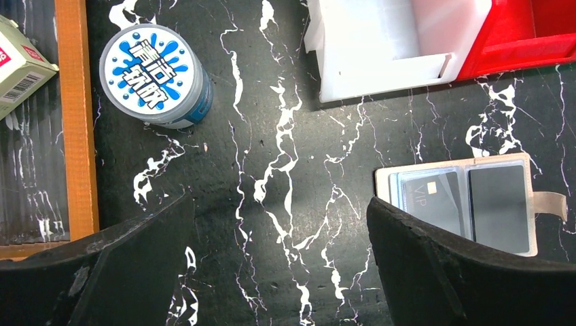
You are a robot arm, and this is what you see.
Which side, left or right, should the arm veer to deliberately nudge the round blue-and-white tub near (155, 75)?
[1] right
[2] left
[2] left
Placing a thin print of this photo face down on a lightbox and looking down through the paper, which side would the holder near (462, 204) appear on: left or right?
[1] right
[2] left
[2] left
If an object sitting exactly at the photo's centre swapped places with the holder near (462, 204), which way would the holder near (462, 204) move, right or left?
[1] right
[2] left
[2] left
